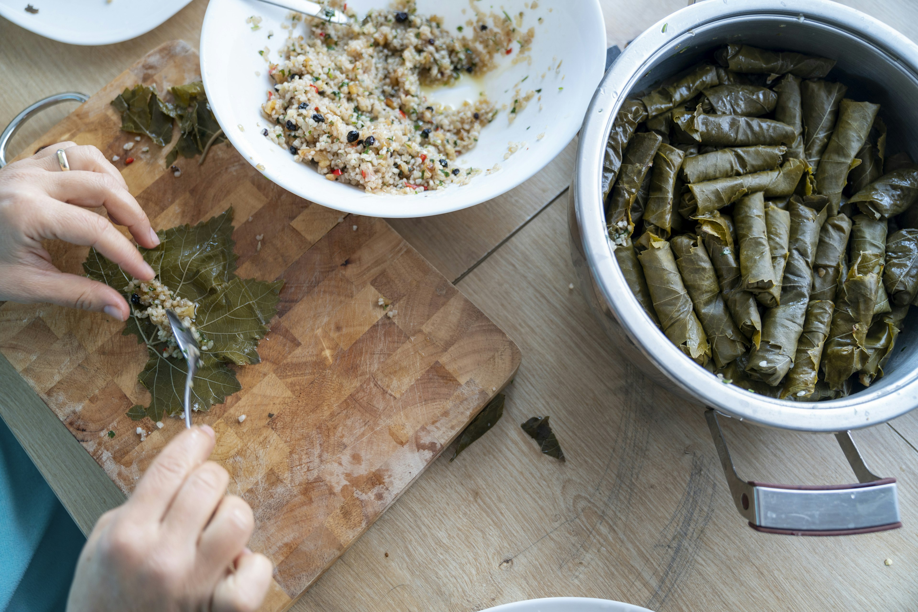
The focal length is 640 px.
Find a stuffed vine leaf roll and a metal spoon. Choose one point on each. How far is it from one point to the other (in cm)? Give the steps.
Stuffed vine leaf roll: at (790, 298), depth ≈ 42.6 cm
Metal spoon: at (189, 357), depth ≈ 44.0 cm
Difference across the image ≈ 40.6 cm
Depth difference = 44.0 − 42.6 = 1.4 cm
Total distance = √(difference across the image² + depth difference²) = √(40.6² + 1.4²) = 40.6 cm
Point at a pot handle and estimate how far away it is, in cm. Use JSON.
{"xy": [812, 498], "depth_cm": 34.6}
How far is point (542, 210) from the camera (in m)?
0.510
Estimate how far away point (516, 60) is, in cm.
49.2
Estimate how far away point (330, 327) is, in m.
0.462
